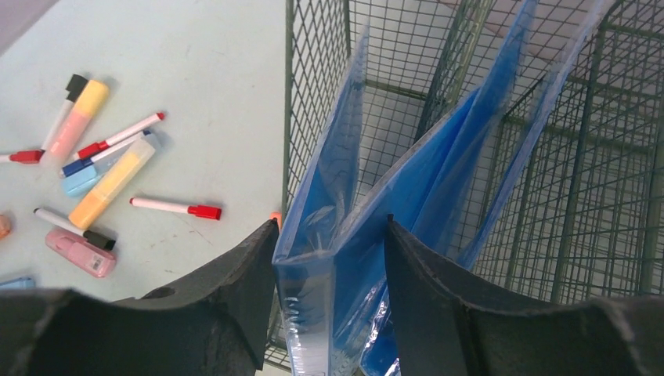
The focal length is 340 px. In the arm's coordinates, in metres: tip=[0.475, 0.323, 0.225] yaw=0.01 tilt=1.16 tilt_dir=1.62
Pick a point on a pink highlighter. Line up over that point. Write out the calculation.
Pink highlighter: at (86, 256)
Spot straight below the gripper: (350, 257)
Error right in the picture ≈ -0.282 m
Error up in the picture ≈ 0.002 m
Picture right, in the arm's axes = (cos(yaw), sin(yaw)) = (cos(0.01), sin(0.01)) = (1.000, 0.010)
Picture up, in the arm's axes = (-sin(yaw), cos(yaw)) = (-0.010, 1.000)
Move = error right × picture right + error up × picture up = -0.282 × (1.000, 0.010) + 0.002 × (-0.010, 1.000) = (-0.282, -0.001) m
Target = tip + move = (0.475, 0.323) + (-0.282, -0.001) = (0.193, 0.322) m
Length of the move = √((-0.282)² + (-0.001)²) = 0.282 m
Lined up before the move (within 0.02 m)? 0.282 ≥ 0.02, so no
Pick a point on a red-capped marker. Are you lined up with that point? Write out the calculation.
Red-capped marker: at (206, 211)
Spot straight below the gripper: (350, 257)
Error right in the picture ≈ -0.154 m
Error up in the picture ≈ 0.049 m
Picture right, in the arm's axes = (cos(yaw), sin(yaw)) = (cos(0.01), sin(0.01)) = (1.000, 0.010)
Picture up, in the arm's axes = (-sin(yaw), cos(yaw)) = (-0.010, 1.000)
Move = error right × picture right + error up × picture up = -0.154 × (1.000, 0.010) + 0.049 × (-0.010, 1.000) = (-0.154, 0.047) m
Target = tip + move = (0.475, 0.323) + (-0.154, 0.047) = (0.321, 0.370) m
Length of the move = √((-0.154)² + 0.047²) = 0.161 m
Lined up (within 0.02 m)? 0.161 ≥ 0.02, so no
